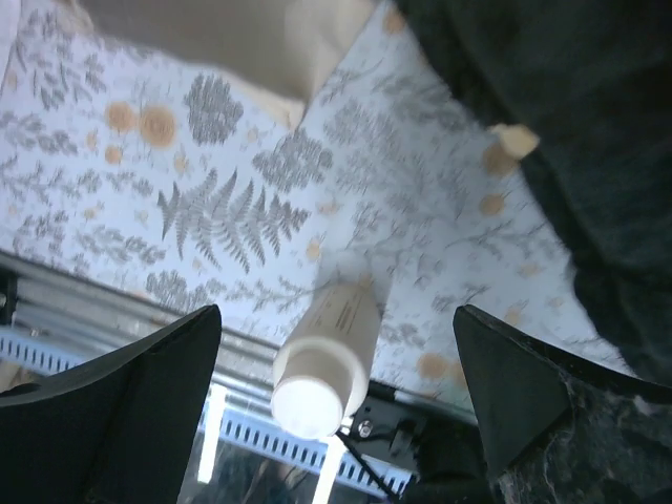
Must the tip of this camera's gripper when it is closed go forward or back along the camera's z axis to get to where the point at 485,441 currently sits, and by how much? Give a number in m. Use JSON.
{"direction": "back", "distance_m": 0.034}

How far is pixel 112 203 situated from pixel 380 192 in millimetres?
275

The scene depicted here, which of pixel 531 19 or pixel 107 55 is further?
pixel 107 55

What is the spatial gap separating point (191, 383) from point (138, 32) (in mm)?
350

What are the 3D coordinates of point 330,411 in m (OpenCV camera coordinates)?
(-0.006, 0.095, 0.252)

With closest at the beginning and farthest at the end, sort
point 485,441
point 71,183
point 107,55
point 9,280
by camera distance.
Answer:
point 485,441 → point 107,55 → point 71,183 → point 9,280

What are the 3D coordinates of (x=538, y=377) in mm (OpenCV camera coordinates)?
(39, 24, 80)

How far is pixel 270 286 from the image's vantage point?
41.1cm

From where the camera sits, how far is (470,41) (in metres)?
0.243

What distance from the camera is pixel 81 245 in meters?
0.439

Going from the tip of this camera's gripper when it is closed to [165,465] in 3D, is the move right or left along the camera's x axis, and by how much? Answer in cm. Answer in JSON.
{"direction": "left", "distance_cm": 4.5}

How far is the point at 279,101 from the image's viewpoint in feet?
1.185

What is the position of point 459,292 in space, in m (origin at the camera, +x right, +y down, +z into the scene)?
(0.111, 0.033, 0.380)

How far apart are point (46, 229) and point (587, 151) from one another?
0.505m

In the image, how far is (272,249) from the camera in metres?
0.402

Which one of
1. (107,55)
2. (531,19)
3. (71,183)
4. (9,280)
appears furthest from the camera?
(9,280)

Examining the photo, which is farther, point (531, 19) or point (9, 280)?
point (9, 280)

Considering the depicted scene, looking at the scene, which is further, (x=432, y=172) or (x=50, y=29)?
(x=50, y=29)

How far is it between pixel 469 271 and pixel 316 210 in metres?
0.151

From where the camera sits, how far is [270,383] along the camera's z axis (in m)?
0.437

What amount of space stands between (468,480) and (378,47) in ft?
1.160

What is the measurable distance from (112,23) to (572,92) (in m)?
0.380

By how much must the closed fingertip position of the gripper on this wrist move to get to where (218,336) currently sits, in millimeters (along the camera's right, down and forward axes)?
(-43, 11, 1)

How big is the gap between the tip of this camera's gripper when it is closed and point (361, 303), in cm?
21.2

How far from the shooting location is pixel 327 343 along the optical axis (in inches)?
10.95

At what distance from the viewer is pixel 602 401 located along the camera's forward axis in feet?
0.195

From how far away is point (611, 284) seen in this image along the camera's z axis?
11.59 inches
